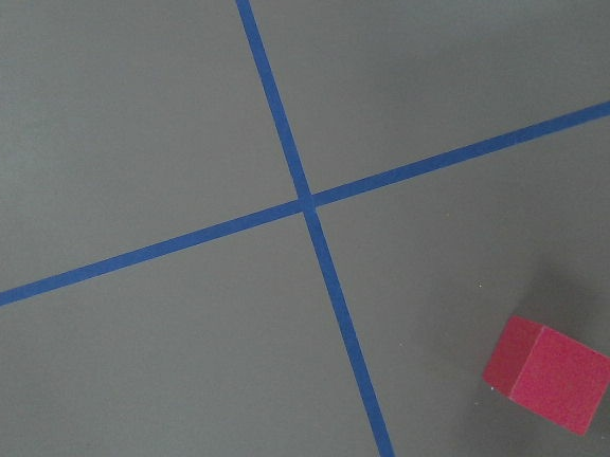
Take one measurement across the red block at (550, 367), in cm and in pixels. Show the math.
Physical size ~ 5.1 cm
Edge pixels: (529, 411), (567, 336)
Size in the image = sqrt((567 - 529)**2 + (411 - 336)**2) = 84 px
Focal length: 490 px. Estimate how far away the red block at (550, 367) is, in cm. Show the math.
Depth = focal length * physical size / size in the image = 490 * 5.1 / 84 = 29.8 cm
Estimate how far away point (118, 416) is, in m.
0.367
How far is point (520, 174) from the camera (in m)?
0.361
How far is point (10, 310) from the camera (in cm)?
37.9
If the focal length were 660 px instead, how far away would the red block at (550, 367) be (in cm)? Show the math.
Depth = focal length * physical size / size in the image = 660 * 5.1 / 84 = 40.1 cm
